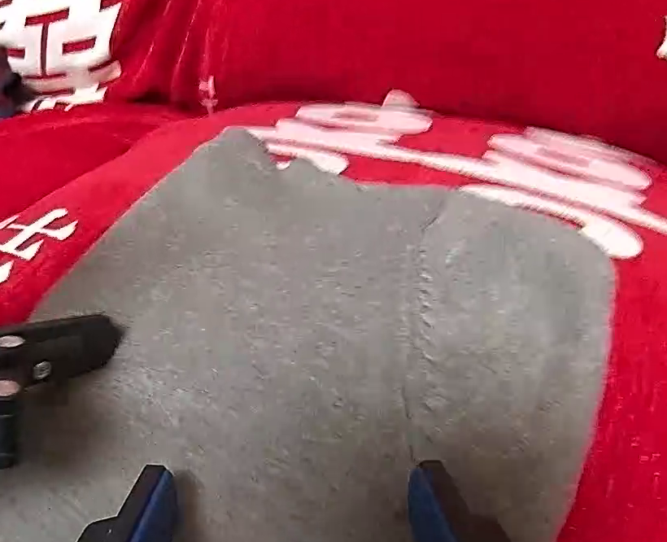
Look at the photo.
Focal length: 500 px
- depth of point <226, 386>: 14 cm
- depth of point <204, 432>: 13 cm
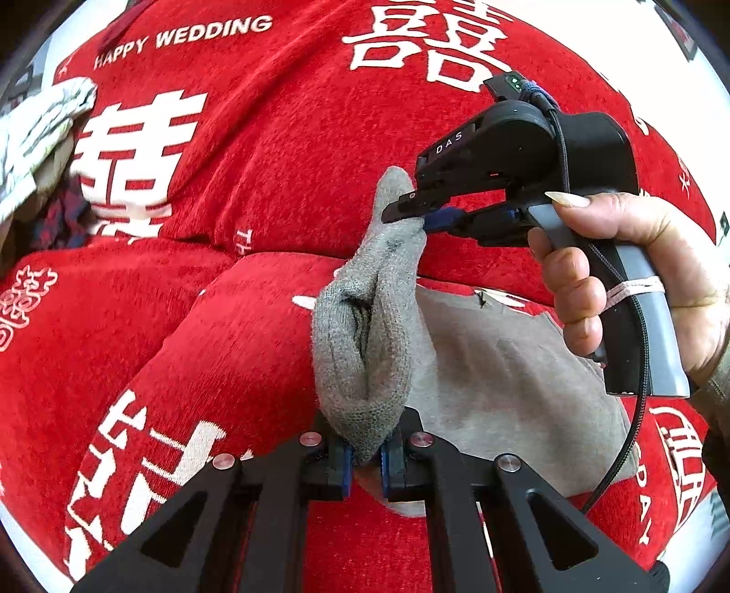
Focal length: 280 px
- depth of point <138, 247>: 33 cm
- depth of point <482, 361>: 27 cm
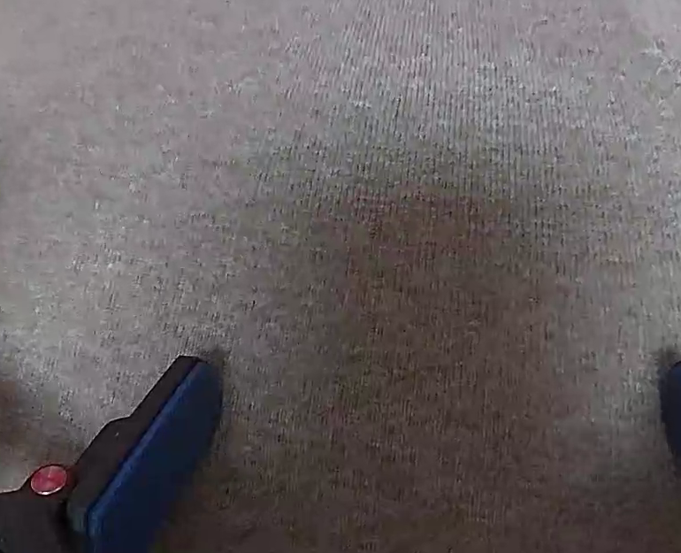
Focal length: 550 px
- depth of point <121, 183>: 15 cm
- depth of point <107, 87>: 18 cm
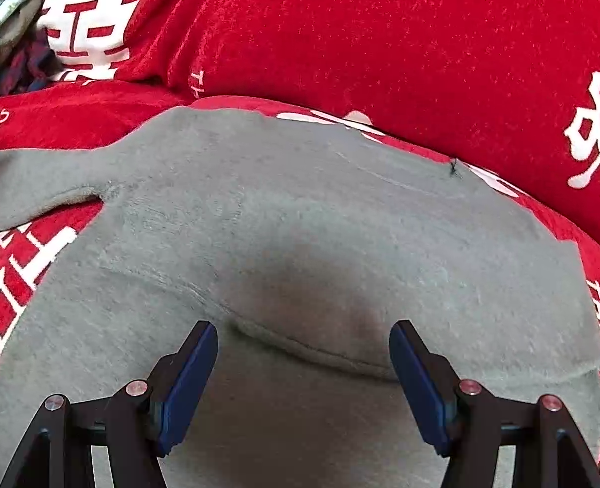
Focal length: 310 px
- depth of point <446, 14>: 23 cm
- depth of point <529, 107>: 25 cm
